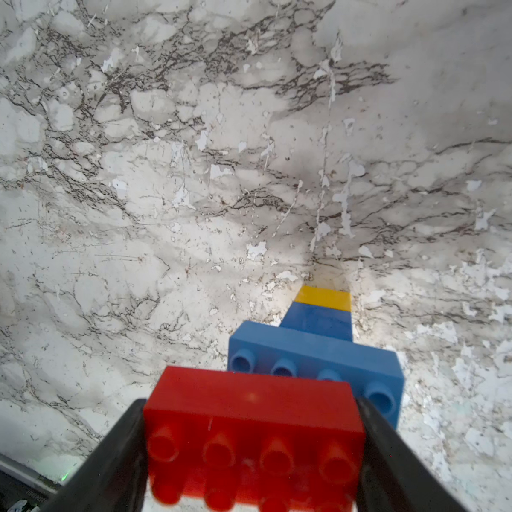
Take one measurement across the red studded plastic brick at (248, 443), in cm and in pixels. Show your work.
Real size ~ 5.3 cm
Edges: (145, 434), (361, 454)
Size in pixels = sqrt((361 - 145)**2 + (454 - 434)**2) = 217 px
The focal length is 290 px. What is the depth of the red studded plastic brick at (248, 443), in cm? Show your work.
Distance = focal length * real size / size in pixels = 290 * 5.3 / 217 = 7.1 cm
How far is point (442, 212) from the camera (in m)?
0.17
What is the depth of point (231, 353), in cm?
10.4
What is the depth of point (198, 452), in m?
0.07
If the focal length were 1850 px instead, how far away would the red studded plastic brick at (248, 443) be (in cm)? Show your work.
Distance = focal length * real size / size in pixels = 1850 * 5.3 / 217 = 45.2 cm
